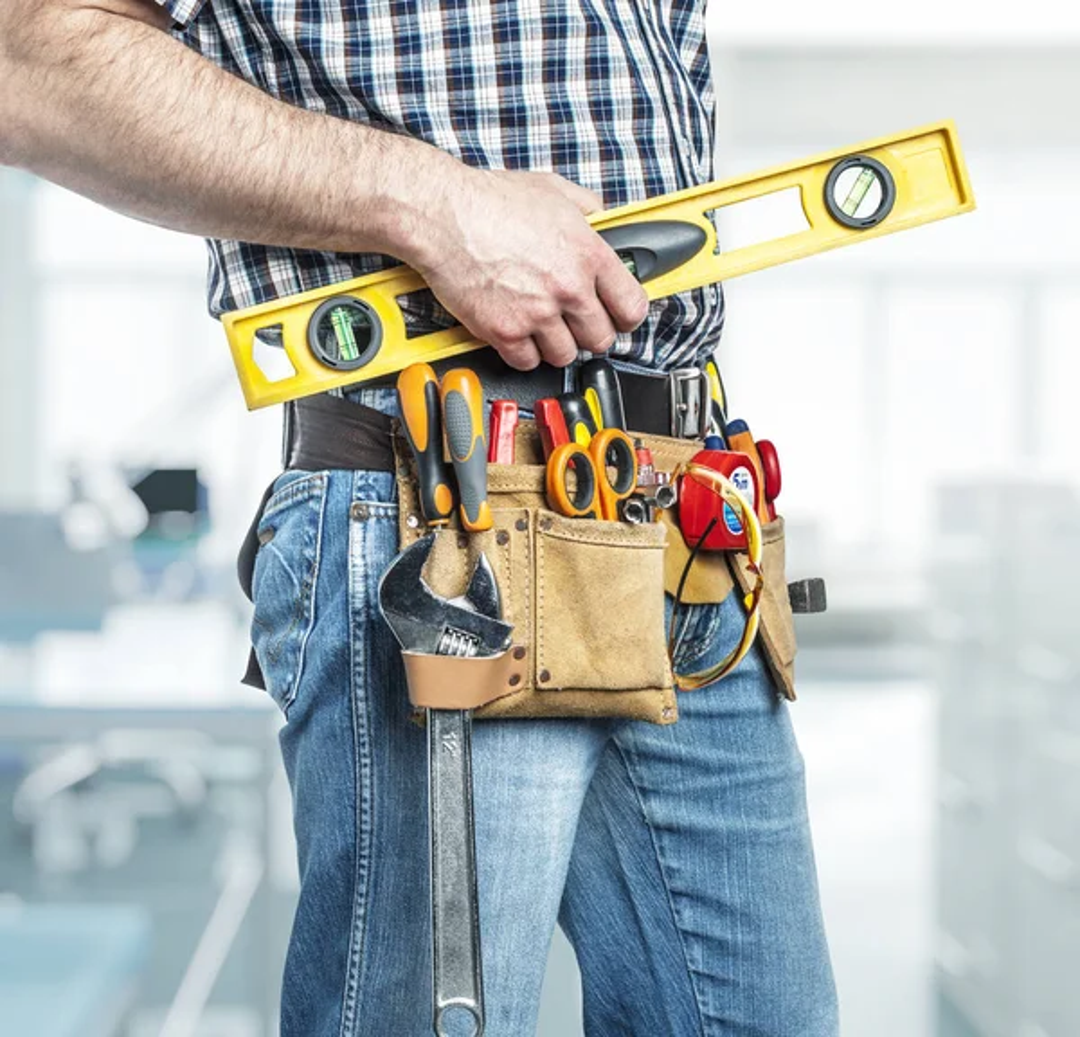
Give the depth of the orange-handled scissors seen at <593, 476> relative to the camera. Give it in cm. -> It's about 147.9 centimetres away.
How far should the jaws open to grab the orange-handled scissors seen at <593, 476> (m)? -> Something like 0.074 metres.
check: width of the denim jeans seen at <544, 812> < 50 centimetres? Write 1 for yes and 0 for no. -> 1
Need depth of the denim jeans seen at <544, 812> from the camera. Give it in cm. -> 146.5 centimetres.
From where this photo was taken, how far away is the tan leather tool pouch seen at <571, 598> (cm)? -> Its depth is about 146.5 centimetres.
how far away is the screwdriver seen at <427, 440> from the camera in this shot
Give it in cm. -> Roughly 139.5 centimetres.
